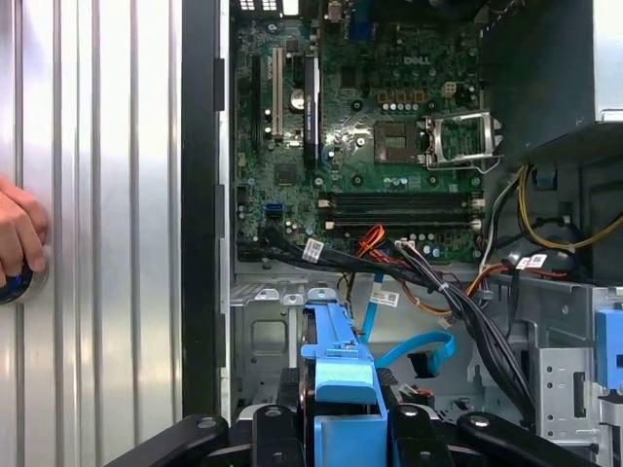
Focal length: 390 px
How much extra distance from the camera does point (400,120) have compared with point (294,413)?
0.274 meters.
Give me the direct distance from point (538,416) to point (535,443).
0.177 meters.
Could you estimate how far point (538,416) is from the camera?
0.240 meters.
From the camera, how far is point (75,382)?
0.394 meters.
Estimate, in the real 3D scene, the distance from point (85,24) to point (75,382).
0.372 meters.
